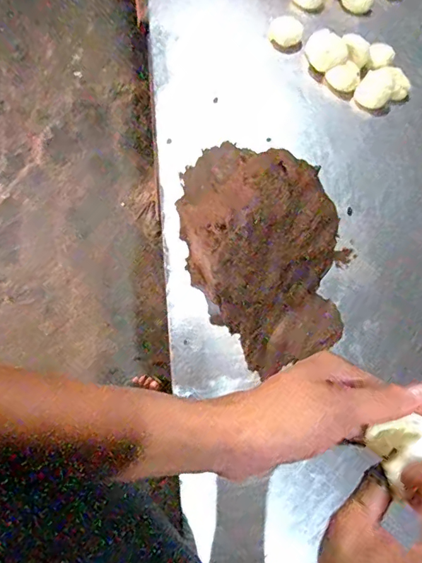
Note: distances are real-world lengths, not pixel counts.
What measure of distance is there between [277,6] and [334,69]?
0.619 ft

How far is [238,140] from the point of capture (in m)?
0.741

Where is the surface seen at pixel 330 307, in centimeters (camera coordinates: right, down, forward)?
(16.9, 3.7, 63.7)

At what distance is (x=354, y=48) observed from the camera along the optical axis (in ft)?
2.625

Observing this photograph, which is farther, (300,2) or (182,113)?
(300,2)

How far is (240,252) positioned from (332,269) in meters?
0.160

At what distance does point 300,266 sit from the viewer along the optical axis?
635 mm

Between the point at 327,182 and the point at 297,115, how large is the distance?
0.473ft

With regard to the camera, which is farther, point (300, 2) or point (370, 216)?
point (300, 2)

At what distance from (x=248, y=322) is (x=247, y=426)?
359 mm

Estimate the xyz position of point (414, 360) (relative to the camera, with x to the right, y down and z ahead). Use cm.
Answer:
(27.2, 10.6, 60.0)

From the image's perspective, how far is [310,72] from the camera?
82.1 cm

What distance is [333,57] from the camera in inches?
31.68

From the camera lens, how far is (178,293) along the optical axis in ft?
2.077

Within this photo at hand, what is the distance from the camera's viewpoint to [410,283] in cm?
67.0

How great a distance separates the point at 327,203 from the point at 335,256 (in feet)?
0.256

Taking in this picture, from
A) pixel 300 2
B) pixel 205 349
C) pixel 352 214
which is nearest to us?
pixel 205 349

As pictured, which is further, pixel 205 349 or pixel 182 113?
pixel 182 113

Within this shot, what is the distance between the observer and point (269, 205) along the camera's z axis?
599 mm

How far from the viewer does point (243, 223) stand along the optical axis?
1.915 feet

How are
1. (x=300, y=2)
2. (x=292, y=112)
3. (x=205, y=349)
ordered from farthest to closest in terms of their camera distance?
(x=300, y=2) > (x=292, y=112) > (x=205, y=349)

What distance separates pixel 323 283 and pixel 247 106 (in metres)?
0.336

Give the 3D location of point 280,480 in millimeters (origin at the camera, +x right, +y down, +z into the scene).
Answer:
(85, 243, 545)
